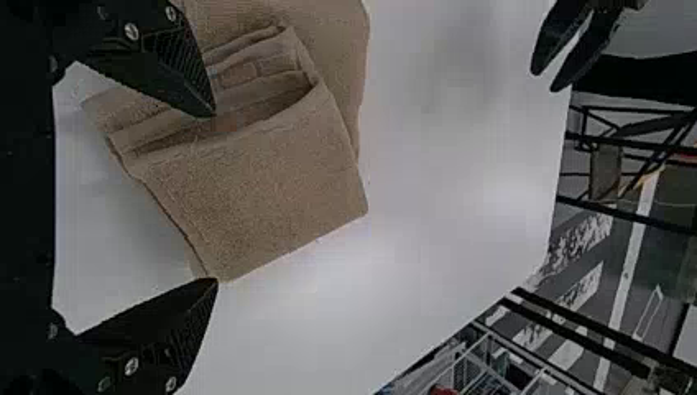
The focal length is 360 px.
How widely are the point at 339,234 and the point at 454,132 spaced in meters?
0.219

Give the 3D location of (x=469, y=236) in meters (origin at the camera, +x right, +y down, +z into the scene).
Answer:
(0.187, 0.065, 0.577)

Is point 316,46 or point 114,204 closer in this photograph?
point 114,204

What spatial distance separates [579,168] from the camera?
2694 millimetres

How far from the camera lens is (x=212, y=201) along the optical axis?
0.276 metres

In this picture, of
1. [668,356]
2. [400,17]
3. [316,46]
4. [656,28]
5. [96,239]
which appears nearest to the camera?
[96,239]

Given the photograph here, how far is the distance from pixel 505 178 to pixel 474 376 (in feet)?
5.652

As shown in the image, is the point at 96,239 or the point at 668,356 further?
the point at 668,356

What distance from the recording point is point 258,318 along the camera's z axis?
0.370 m

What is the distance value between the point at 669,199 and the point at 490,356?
4035mm

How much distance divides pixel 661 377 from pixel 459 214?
819.4 centimetres

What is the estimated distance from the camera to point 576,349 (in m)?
4.054

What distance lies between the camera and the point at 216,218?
28.1 cm

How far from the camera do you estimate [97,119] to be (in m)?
0.236

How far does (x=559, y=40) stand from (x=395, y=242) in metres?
0.291

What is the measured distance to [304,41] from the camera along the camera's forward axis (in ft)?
1.028

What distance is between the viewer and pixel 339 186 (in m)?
0.339

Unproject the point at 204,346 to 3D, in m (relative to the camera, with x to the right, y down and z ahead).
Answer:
(-0.143, 0.144, 0.340)

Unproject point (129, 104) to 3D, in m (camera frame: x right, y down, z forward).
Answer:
(-0.154, -0.063, 0.243)

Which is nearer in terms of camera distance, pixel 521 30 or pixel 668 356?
pixel 521 30

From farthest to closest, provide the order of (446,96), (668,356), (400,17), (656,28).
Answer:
(656,28) → (668,356) → (446,96) → (400,17)

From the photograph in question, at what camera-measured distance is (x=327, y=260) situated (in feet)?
1.342

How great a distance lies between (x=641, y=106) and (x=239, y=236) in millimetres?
3940
